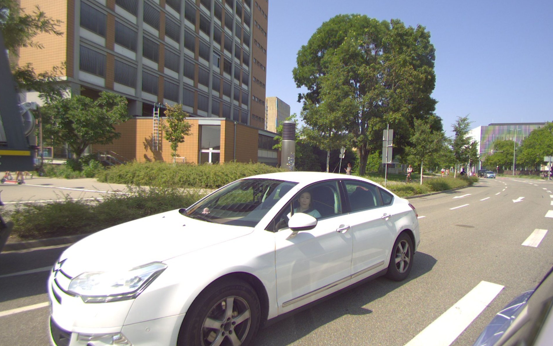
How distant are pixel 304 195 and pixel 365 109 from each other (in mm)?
29199

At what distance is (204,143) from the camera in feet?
85.2

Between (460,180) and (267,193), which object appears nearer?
(267,193)

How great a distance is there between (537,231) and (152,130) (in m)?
26.2

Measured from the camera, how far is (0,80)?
4475mm

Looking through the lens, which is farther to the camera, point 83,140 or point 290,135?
point 83,140

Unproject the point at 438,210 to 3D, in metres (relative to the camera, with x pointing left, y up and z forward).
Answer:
(-6.21, -1.38, 11.22)

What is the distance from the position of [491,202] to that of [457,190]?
8138 millimetres

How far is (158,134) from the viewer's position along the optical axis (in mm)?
25753

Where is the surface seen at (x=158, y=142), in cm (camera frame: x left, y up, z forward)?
(1054, 265, 2579)

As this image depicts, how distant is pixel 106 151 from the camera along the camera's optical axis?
2706 centimetres

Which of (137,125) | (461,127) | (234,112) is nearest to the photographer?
(137,125)

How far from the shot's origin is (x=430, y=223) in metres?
8.35

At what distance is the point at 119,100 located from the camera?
21.9m

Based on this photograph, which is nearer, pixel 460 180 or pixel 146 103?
pixel 460 180

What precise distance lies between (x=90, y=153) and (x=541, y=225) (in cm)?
2808

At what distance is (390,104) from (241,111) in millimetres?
30312

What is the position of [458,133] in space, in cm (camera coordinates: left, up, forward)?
(-1844, 391, 2961)

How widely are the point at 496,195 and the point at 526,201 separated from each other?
4020 millimetres

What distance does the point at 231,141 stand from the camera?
83.2ft

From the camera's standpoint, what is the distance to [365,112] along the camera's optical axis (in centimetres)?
3036

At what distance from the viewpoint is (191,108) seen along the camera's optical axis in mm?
39431

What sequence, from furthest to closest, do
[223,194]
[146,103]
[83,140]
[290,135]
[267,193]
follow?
[146,103]
[83,140]
[290,135]
[267,193]
[223,194]
